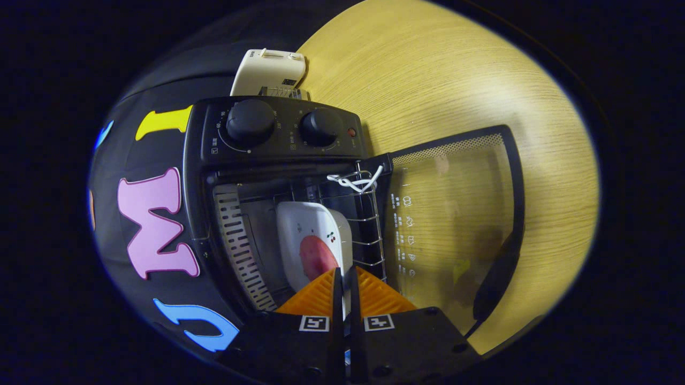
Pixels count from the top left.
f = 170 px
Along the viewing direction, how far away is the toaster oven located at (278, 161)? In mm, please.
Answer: The camera is 120 millimetres from the toaster oven located at (278, 161).
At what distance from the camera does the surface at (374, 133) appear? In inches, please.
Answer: 7.5 inches or so.
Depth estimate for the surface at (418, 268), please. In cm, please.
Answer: Estimated at 16.9 centimetres.
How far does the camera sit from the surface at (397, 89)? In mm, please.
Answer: I'd say 161 millimetres.
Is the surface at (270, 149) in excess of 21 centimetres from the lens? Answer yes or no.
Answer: No.
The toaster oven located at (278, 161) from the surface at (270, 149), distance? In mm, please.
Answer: It's about 12 millimetres.
